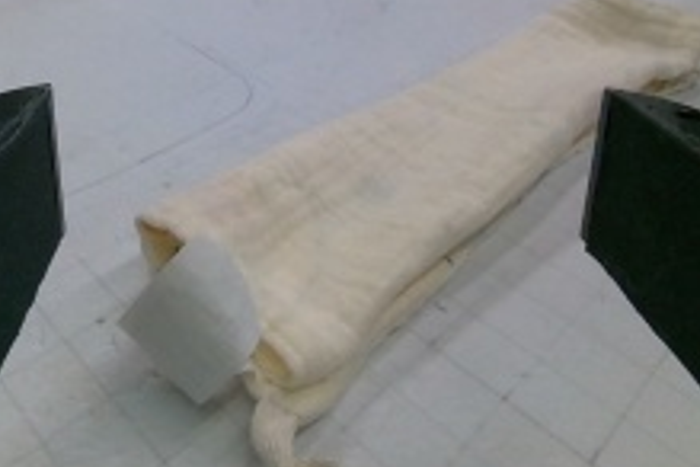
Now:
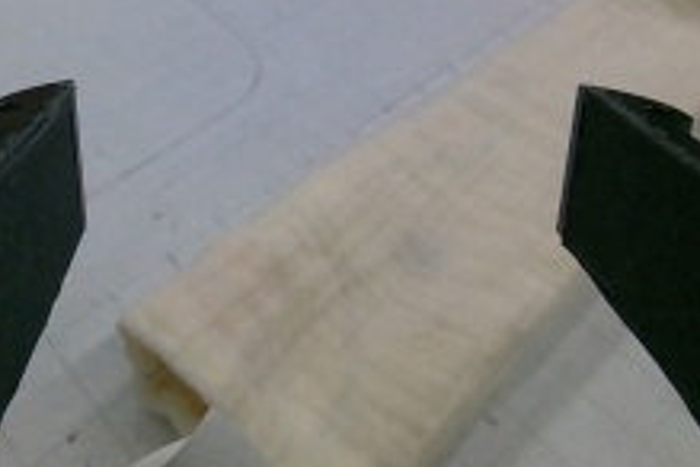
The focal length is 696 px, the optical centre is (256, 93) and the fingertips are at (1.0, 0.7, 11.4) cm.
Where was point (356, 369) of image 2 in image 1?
[324, 260]
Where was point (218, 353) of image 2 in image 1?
[211, 229]
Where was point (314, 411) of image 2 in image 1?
[292, 289]
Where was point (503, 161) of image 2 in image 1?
[445, 130]
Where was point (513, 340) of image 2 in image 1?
[447, 231]
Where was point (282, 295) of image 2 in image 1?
[264, 210]
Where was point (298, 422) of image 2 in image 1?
[280, 295]
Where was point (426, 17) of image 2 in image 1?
[390, 55]
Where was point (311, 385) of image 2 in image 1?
[289, 273]
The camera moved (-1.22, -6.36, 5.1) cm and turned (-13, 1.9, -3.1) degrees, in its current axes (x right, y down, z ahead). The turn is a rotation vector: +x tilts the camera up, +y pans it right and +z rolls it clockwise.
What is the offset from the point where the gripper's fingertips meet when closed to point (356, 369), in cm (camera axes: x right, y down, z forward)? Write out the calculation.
Match in image 1: (324, 260)
Lens distortion: small
With the camera's turn undone = (324, 260) rotated by (13, -1.9, 3.1) degrees = (294, 102)
Shift in y = 102 - 369 = -267 px
Pixels from centre = 102 - 93 = 9 px
Depth = (focal length · move down - pixels from centre · move ahead) / shift = (696 · (-6.36) - 9 · 5.1) / (-267) = (-4426.56 - 45.9) / (-267) = -4472.46 / (-267) = 16.8 cm
Right of the camera = (x - centre x) · depth / focal length = (356 - 256) · 16.8 / 696 = 2.4 cm
Down from the camera = (y - centre y) · depth / focal length = (369 - 93) · 16.8 / 696 = 6.7 cm
Offset = (right, down, depth) - fingertips = (2.4, 6.7, 16.8) - (1.0, 0.7, 11.4) = (1.4, 6.0, 5.4) cm
Between the fingers? no
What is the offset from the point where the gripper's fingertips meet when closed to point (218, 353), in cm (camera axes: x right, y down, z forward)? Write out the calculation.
Match in image 1: (211, 229)
Lens distortion: small
With the camera's turn undone = (211, 229) rotated by (13, -1.9, 3.1) degrees = (186, 66)
Shift in y = 66 - 353 = -287 px
Pixels from centre = 66 - 93 = -27 px
Depth = (focal length · move down - pixels from centre · move ahead) / shift = (696 · (-6.36) - (-27) · 5.1) / (-287) = (-4426.56 - (-137.7)) / (-287) = -4288.86 / (-287) = 14.9 cm
Right of the camera = (x - centre x) · depth / focal length = (218 - 256) · 14.9 / 696 = -0.8 cm
Down from the camera = (y - centre y) · depth / focal length = (353 - 93) · 14.9 / 696 = 5.6 cm
Offset = (right, down, depth) - fingertips = (-0.8, 5.6, 14.9) - (1.0, 0.7, 11.4) = (-1.8, 4.9, 3.5) cm
Between the fingers? no
